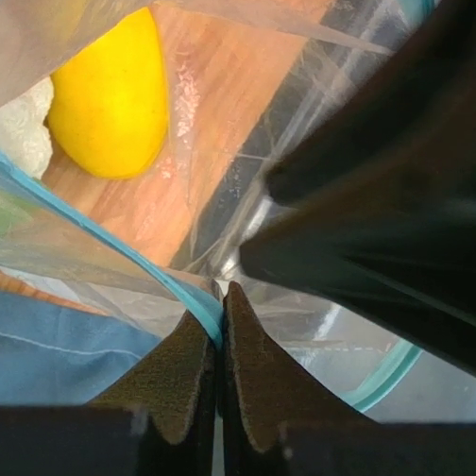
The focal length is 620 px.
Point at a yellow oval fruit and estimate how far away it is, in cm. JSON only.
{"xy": [108, 114], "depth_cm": 29.7}
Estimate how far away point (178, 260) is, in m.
0.410
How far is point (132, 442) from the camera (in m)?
0.033
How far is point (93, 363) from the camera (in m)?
0.308
